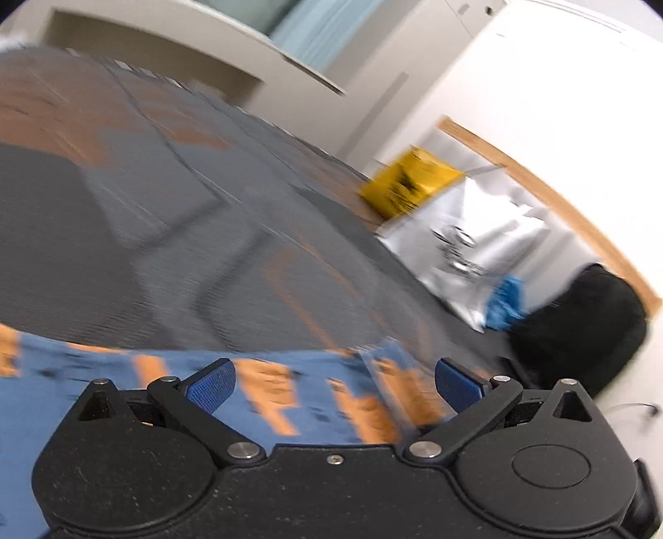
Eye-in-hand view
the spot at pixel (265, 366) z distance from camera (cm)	23.9
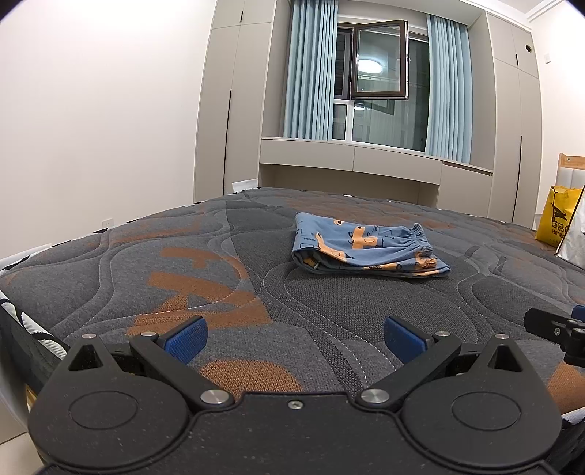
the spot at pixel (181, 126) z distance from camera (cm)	168.0
